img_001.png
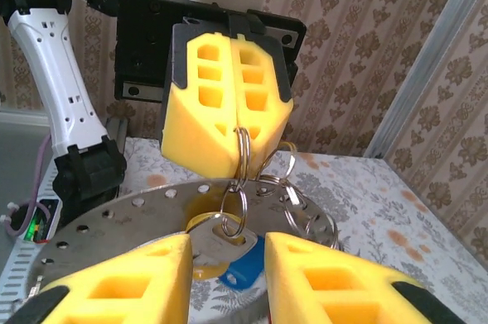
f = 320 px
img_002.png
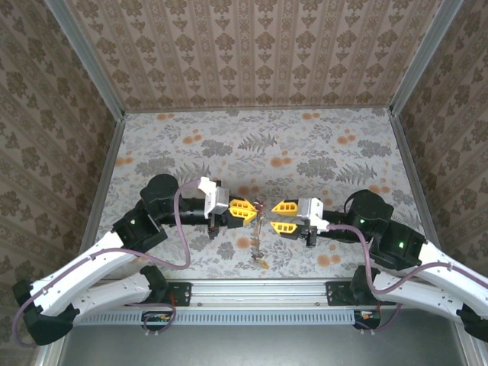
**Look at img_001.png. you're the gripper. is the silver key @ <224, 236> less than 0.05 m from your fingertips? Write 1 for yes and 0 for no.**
1

